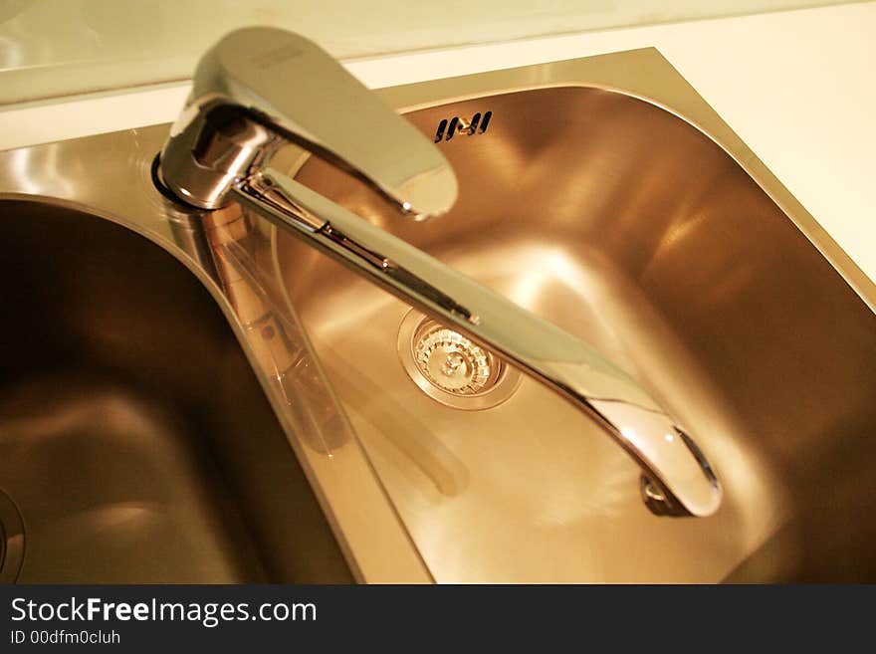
Is pixel (83, 215) more in the foreground than the faucet lever handle seen at (297, 112)?
A: Yes
B: No
Answer: B
How far away from the viewer does pixel (225, 210) sit?
A: 206 millimetres
B: 141 millimetres
C: 442 millimetres
D: 302 millimetres
Answer: C
Let me know the depth of pixel (23, 184).
A: 437 millimetres
B: 673 millimetres
Answer: A
Range to pixel (143, 178)?
A: 224 millimetres
B: 453 millimetres
Answer: B
